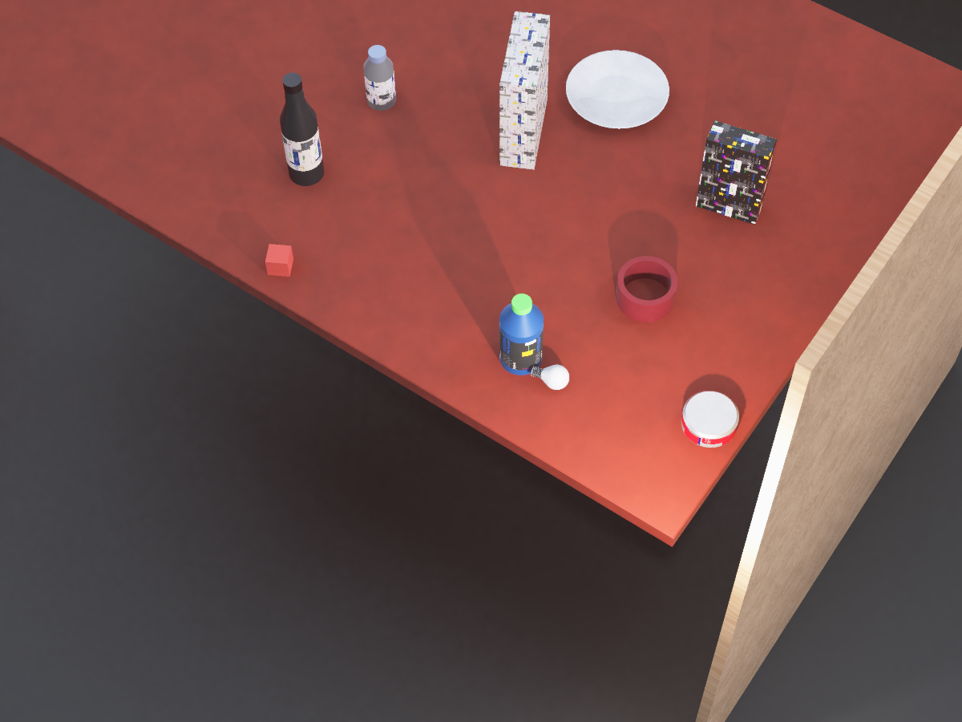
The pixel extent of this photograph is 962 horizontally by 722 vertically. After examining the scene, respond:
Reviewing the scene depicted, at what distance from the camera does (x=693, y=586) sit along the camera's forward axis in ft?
10.769

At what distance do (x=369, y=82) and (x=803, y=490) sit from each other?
3.366ft

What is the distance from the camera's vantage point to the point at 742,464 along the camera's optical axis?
342.7 cm

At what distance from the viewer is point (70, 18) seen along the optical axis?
301.0 cm

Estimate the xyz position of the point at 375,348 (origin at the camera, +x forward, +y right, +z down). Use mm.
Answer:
(2626, -166, -20)

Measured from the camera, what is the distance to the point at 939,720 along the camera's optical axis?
3.131m

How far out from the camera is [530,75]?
8.694 feet

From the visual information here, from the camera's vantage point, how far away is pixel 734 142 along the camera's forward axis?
8.586 feet

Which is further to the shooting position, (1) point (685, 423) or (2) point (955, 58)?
(2) point (955, 58)

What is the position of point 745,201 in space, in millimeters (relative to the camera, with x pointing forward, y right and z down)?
(2708, 431, -259)

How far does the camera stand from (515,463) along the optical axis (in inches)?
135.21

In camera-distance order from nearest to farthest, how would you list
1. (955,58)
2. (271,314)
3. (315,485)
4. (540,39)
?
1. (540,39)
2. (315,485)
3. (271,314)
4. (955,58)

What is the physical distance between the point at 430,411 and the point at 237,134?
868mm

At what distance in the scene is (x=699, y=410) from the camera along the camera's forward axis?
99.15 inches

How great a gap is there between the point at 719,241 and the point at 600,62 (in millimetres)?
419

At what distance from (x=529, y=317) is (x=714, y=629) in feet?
3.334

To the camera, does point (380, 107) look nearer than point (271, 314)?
Yes
